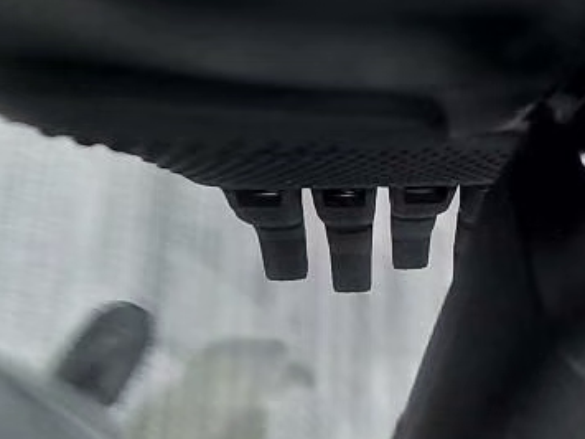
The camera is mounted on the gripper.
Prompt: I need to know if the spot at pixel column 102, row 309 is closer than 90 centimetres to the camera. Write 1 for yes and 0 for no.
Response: 1

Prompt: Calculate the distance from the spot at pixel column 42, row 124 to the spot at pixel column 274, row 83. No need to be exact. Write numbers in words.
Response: four centimetres

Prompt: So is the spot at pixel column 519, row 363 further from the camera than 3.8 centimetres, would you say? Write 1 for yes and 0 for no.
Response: 1

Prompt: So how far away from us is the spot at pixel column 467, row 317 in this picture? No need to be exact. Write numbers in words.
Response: seven centimetres

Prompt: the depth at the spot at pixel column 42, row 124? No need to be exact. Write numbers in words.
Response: eight centimetres

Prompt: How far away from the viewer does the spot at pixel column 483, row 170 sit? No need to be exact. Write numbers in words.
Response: eight centimetres

